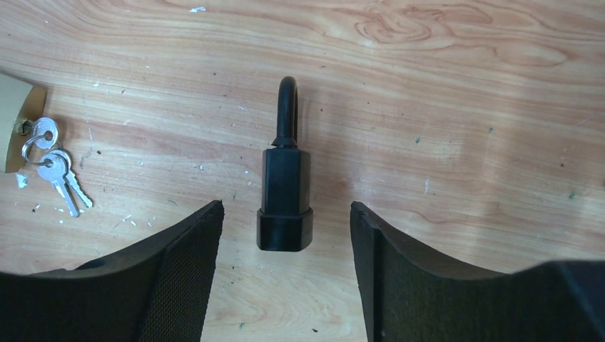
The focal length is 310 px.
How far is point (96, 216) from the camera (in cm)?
20.0
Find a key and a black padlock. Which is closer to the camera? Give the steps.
Key: pixel (70, 176), depth ≈ 19.7 cm
Black padlock: pixel (284, 215), depth ≈ 14.2 cm
Depths: 14.2 < 19.7
Closer: black padlock
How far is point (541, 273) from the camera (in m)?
0.038
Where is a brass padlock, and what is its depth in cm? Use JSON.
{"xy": [21, 95], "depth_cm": 18.1}
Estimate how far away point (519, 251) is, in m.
0.196
